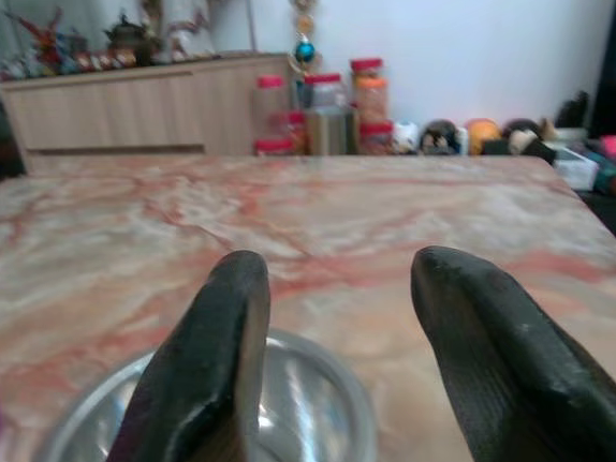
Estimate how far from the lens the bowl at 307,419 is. 184 millimetres
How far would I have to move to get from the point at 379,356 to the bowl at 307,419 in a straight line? 87 millimetres
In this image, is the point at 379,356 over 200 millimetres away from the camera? Yes
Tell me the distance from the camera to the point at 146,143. 1023 millimetres
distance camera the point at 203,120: 957 millimetres
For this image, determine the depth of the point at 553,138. 1219 millimetres
